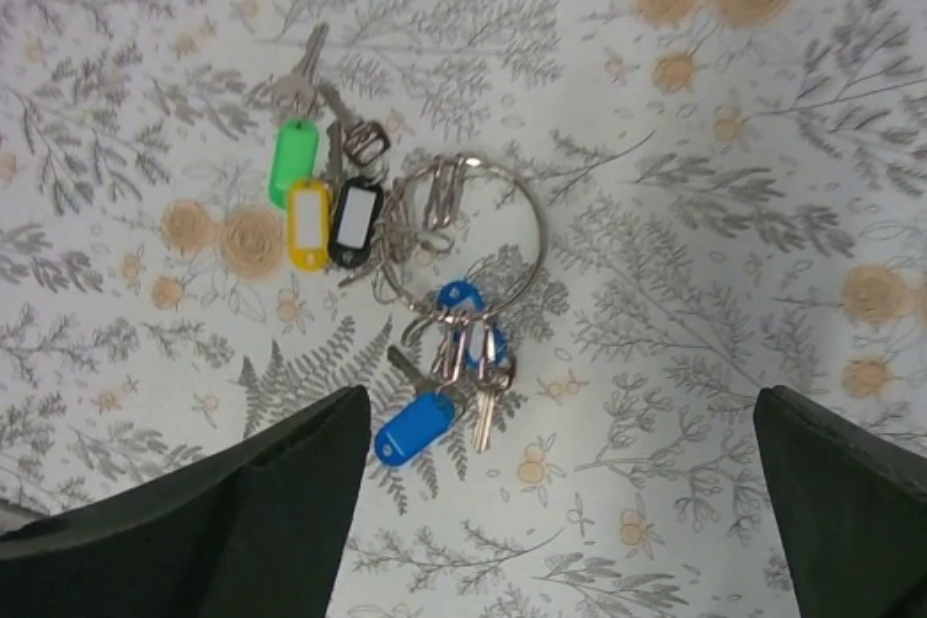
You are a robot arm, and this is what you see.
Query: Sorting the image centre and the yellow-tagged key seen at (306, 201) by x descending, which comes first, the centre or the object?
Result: the centre
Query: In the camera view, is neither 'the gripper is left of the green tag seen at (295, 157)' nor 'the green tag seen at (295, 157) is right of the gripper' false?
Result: no
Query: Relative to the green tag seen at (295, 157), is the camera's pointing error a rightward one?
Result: yes
